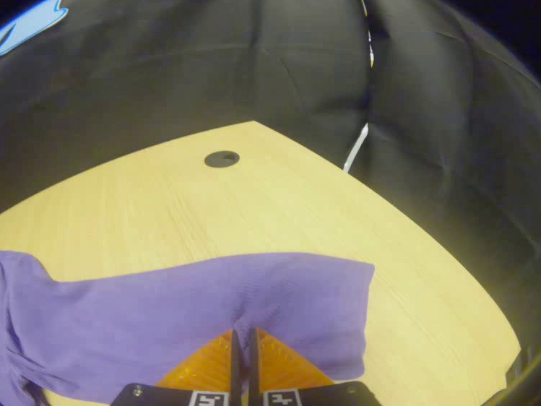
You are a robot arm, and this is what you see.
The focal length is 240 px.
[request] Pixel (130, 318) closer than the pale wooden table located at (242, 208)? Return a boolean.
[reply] true
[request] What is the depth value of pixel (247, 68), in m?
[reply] 0.398 metres
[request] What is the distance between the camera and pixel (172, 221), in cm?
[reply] 23.3 centimetres
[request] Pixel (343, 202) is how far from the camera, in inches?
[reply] 10.5 inches
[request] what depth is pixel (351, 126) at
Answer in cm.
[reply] 50.9 centimetres
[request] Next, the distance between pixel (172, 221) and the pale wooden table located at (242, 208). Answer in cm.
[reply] 7.8 centimetres
